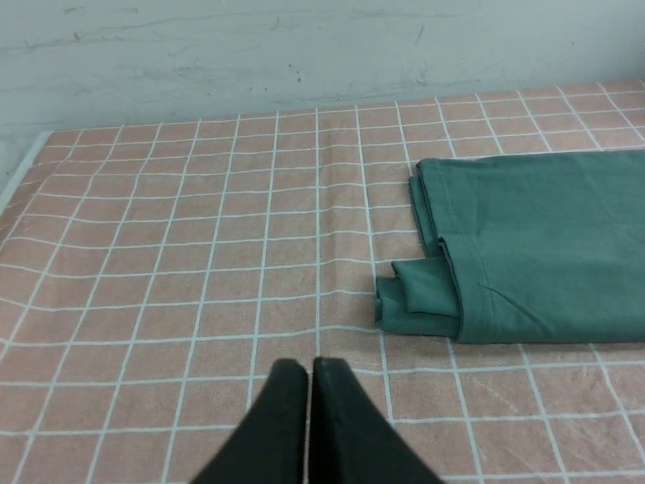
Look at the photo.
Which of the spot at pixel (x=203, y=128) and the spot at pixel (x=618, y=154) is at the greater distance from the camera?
the spot at pixel (x=203, y=128)
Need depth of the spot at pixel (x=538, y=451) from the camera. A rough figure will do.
around 14 inches
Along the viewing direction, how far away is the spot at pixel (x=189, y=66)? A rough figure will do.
around 28 inches
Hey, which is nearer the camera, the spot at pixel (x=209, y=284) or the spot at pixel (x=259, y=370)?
the spot at pixel (x=259, y=370)
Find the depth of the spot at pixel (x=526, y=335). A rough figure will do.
around 16 inches
